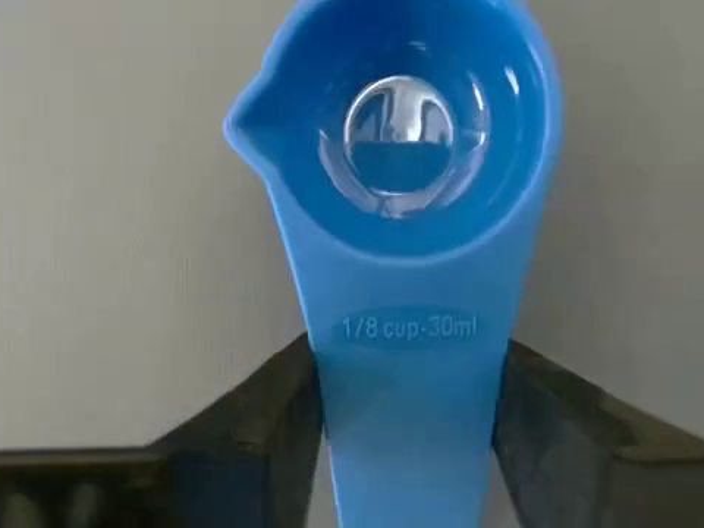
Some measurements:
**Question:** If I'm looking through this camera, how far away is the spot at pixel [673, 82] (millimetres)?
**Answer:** 107 millimetres

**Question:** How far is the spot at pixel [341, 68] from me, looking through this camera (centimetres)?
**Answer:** 8.6 centimetres

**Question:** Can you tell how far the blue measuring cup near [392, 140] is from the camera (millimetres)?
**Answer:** 92 millimetres

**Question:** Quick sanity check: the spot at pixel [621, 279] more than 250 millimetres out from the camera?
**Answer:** no

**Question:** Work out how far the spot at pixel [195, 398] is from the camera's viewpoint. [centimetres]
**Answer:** 11.8 centimetres

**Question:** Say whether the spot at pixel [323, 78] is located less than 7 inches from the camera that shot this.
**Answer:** yes

